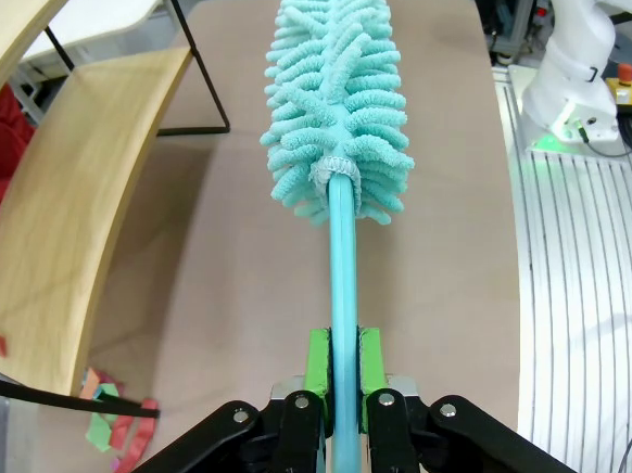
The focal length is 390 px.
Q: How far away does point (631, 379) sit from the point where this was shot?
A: 44.4 cm
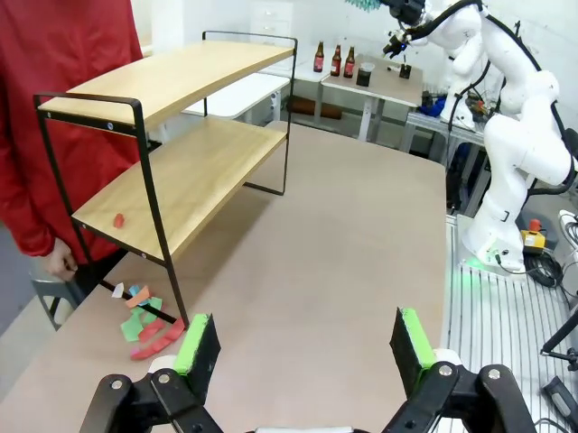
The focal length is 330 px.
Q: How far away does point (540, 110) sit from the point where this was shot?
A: 64.8 cm
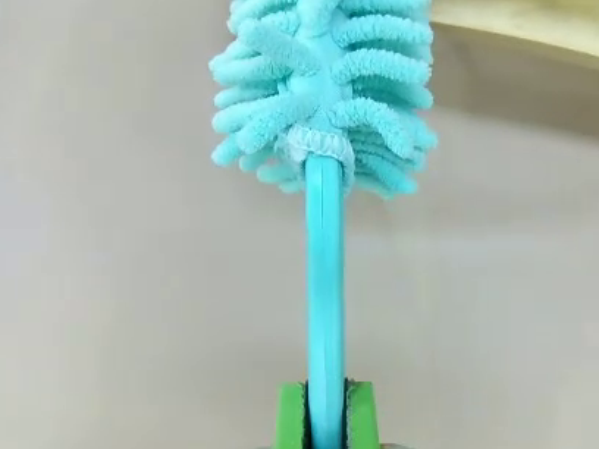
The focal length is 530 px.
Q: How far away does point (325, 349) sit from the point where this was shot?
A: 13.0 cm
